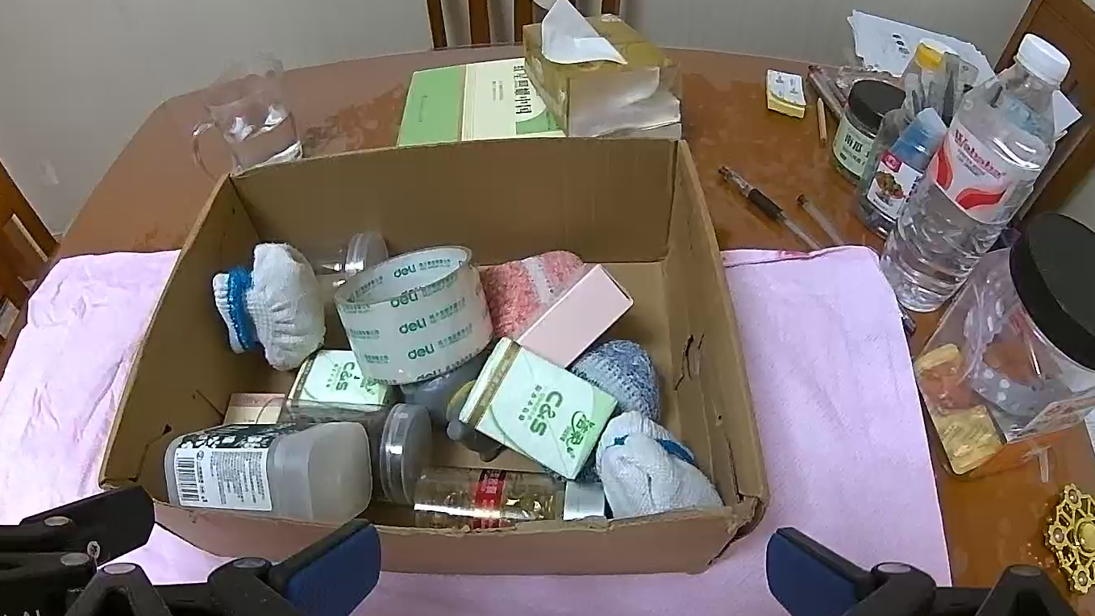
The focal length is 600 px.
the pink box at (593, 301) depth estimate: 30.7 cm
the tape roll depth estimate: 29.0 cm
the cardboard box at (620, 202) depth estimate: 35.5 cm
